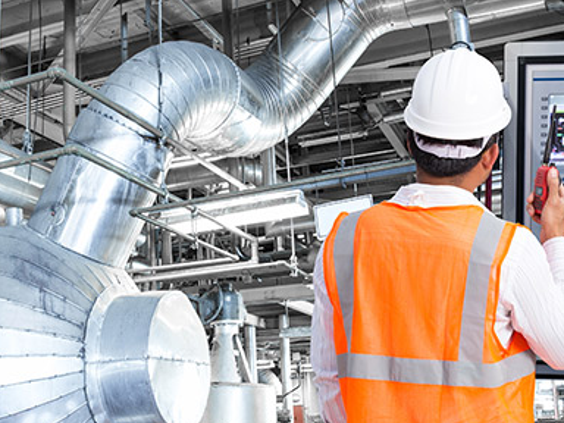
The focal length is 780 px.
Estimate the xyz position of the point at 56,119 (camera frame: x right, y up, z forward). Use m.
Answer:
(-2.85, 1.16, 9.73)

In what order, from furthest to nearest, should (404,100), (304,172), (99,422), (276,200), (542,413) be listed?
(542,413) → (304,172) → (404,100) → (276,200) → (99,422)

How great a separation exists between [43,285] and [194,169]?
5463mm

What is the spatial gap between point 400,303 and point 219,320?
32.2 feet

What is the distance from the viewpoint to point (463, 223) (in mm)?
1784

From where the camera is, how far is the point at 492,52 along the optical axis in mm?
9038

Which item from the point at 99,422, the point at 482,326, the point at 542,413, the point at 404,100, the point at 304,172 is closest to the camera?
the point at 482,326

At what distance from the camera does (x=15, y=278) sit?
4.18m

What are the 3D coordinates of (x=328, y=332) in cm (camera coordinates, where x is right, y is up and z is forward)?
(12, -31, 197)

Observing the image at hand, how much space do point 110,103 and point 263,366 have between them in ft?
69.3

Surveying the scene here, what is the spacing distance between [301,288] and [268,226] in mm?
3021

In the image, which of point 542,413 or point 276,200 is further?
point 542,413

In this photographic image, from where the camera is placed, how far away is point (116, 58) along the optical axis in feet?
28.9

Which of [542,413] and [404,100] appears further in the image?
[542,413]

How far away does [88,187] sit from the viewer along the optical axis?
4.70 m

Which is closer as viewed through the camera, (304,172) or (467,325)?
(467,325)

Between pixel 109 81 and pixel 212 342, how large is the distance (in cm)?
824

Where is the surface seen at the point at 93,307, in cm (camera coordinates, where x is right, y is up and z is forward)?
(-107, -55, 434)

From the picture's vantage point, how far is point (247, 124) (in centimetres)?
612

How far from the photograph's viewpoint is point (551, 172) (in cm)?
230

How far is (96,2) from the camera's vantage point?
23.3ft

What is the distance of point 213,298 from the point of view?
1142 centimetres

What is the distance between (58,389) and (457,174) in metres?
2.87
